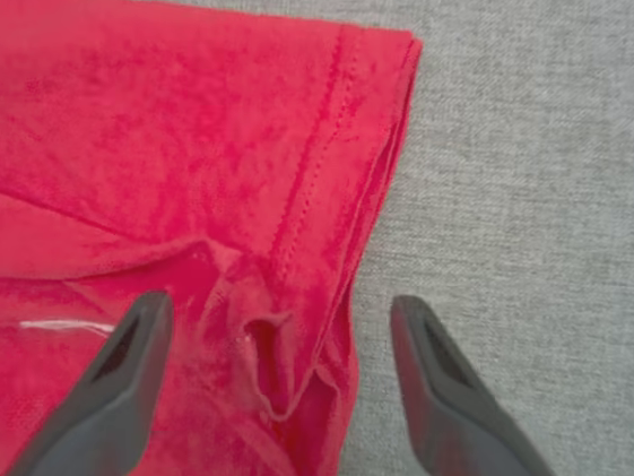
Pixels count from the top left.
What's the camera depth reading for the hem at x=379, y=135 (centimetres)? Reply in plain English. The camera sees the hem at x=379, y=135 at a depth of 13.7 cm.
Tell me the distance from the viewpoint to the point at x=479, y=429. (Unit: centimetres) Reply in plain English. In camera coordinates, the point at x=479, y=429 has a depth of 7.7 cm.
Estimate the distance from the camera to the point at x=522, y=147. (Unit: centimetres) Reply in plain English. The camera sees the point at x=522, y=147 at a depth of 14.5 cm.
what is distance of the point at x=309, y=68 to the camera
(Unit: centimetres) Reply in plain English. In camera coordinates, the point at x=309, y=68 has a depth of 13.8 cm.
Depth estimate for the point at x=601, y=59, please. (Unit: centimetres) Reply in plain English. The camera is separated from the point at x=601, y=59 by 14.6 cm.
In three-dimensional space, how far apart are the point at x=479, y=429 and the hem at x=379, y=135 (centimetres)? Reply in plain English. The real-world distance between the point at x=479, y=429 and the hem at x=379, y=135 is approximately 7.9 cm.
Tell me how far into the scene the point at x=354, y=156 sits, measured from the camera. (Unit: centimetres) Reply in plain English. Seen from the camera, the point at x=354, y=156 lies at a depth of 13.6 cm.
